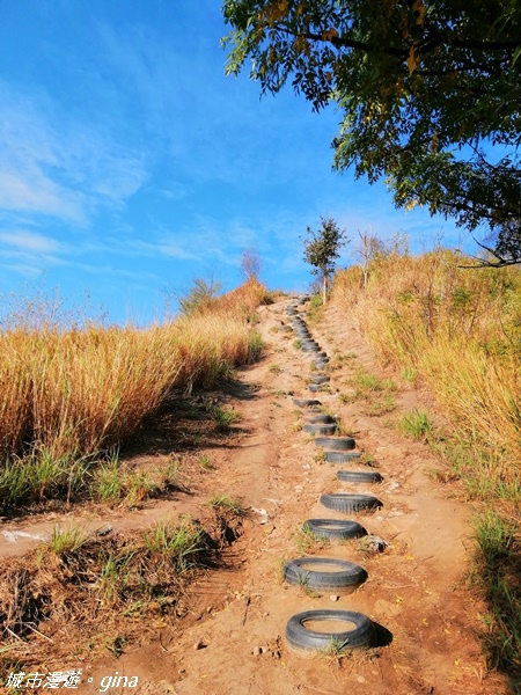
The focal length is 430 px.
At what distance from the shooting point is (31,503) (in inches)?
123

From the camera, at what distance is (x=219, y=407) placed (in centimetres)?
662

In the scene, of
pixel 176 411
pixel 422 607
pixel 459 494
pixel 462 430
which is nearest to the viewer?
pixel 422 607

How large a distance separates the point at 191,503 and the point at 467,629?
2.13 metres

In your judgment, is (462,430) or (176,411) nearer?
(462,430)

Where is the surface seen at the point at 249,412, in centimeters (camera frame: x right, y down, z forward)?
(-17, 103, 682)

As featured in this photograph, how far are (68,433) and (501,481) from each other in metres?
3.59

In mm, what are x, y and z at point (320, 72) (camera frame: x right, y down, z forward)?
(408, -1880, 2951)

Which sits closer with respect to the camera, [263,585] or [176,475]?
[263,585]

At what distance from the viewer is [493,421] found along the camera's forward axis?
12.6 ft

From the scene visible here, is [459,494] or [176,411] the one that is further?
[176,411]

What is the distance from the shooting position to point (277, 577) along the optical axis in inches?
109

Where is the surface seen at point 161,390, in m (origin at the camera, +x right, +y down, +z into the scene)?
(-1.31, 0.57, 5.71)

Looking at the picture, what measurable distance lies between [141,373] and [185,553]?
2771 millimetres

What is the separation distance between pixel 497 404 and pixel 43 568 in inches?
145

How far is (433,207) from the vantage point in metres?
4.18

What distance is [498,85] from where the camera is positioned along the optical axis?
1.97 meters

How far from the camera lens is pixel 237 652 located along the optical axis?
2102 millimetres

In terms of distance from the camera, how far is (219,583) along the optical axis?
2.78 m

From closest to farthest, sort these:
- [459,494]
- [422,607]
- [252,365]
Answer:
[422,607], [459,494], [252,365]

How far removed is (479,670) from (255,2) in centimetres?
365

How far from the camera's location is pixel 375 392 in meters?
7.00

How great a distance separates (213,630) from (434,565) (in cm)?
143
